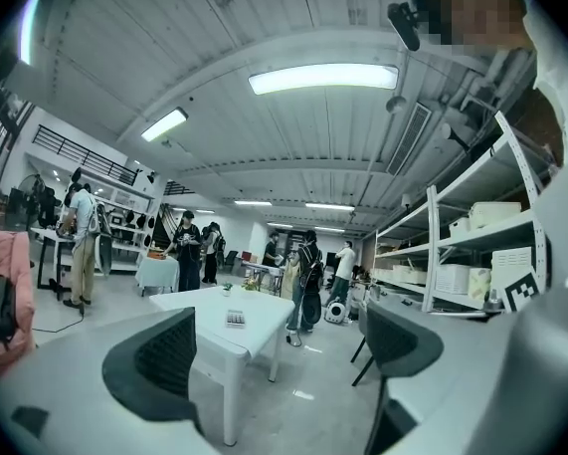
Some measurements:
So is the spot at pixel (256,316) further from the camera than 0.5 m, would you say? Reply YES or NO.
YES.
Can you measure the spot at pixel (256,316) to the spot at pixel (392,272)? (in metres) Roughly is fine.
Approximately 2.0 m.
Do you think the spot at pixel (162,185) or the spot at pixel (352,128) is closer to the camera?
The spot at pixel (352,128).
